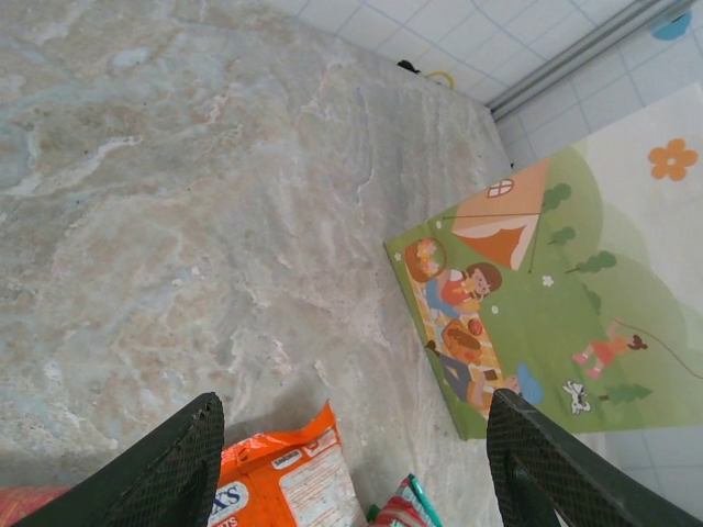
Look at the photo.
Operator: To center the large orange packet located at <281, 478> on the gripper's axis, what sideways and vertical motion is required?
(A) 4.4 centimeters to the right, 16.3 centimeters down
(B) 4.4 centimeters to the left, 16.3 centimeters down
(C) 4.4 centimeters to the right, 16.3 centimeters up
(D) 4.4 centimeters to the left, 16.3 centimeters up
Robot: (B)
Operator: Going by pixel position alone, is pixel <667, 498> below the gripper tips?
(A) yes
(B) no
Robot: (A)
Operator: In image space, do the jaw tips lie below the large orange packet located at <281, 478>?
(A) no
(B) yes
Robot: (A)
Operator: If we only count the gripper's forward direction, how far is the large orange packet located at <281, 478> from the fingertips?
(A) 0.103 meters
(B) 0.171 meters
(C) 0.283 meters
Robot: (A)
